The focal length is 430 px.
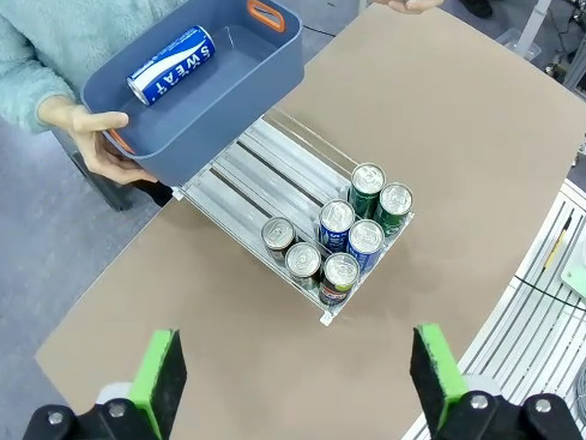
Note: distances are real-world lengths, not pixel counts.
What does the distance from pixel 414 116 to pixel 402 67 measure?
13.0cm

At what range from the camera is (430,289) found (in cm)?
72.0

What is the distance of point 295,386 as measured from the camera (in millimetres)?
680

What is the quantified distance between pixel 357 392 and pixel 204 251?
1.194ft

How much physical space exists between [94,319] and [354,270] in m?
0.49

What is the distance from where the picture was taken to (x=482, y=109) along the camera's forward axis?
83.4 centimetres

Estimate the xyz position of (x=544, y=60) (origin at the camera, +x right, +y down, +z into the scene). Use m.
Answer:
(1.377, -0.858, 1.963)

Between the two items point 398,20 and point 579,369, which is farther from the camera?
point 398,20

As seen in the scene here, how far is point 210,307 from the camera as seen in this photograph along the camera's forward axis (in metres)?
0.73

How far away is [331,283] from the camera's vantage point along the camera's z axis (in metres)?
0.61

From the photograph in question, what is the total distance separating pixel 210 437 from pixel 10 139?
6.761 feet

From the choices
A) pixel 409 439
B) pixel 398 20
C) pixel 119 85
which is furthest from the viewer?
pixel 398 20

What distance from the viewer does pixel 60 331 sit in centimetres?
72.9

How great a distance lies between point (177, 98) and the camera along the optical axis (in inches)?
23.90

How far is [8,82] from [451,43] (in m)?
0.91

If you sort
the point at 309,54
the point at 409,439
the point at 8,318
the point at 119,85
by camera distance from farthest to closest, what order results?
1. the point at 309,54
2. the point at 8,318
3. the point at 409,439
4. the point at 119,85

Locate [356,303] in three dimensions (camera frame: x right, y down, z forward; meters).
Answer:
(0.108, 0.143, 0.721)

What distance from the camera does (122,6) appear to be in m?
0.56

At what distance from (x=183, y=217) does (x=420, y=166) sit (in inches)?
18.05

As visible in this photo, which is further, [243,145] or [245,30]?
[243,145]

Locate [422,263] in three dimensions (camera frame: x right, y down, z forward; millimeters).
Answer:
(228, 77, 736)

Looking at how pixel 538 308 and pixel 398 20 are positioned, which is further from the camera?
pixel 398 20

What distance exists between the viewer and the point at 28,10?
18.67 inches
